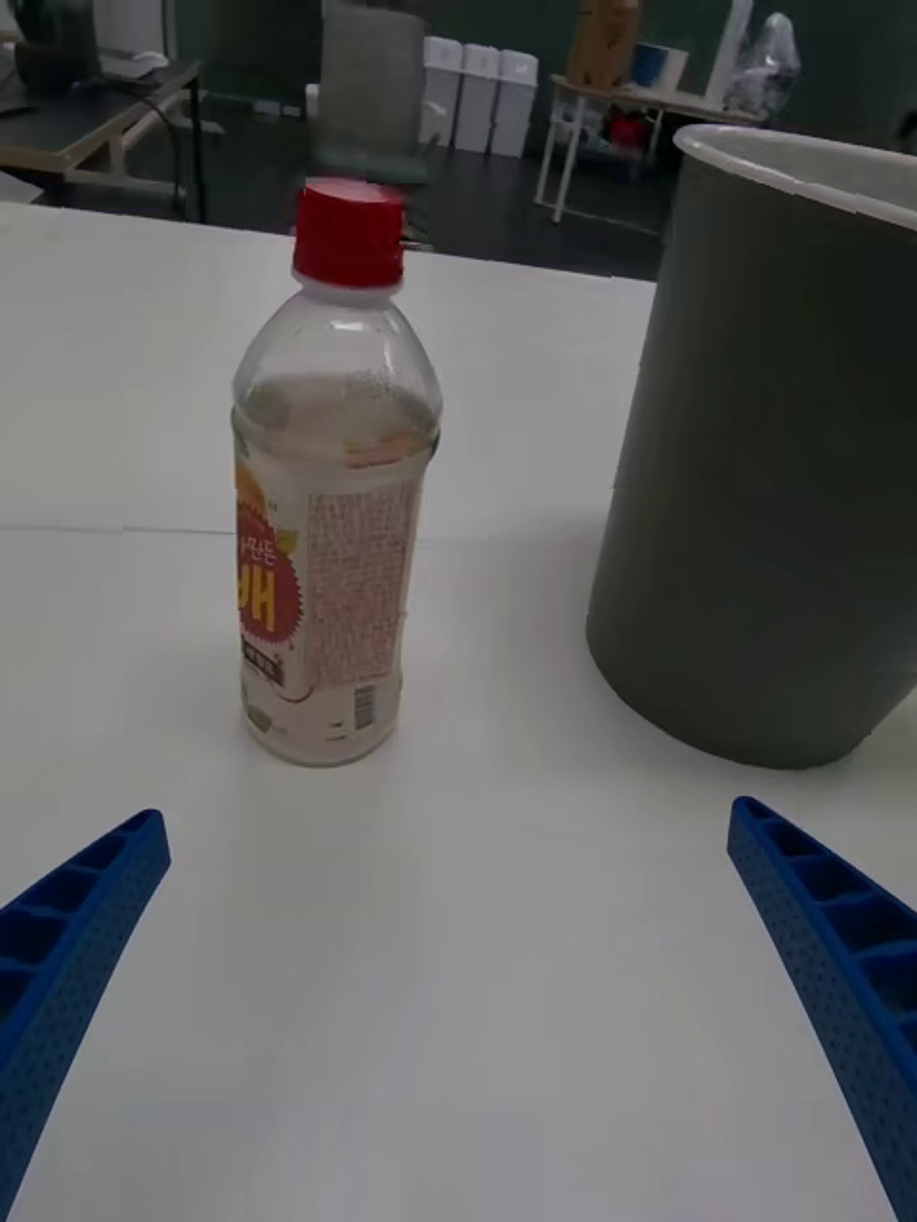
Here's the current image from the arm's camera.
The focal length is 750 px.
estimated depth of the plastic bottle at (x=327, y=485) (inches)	9
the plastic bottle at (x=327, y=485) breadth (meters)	0.06
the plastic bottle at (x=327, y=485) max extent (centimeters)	21
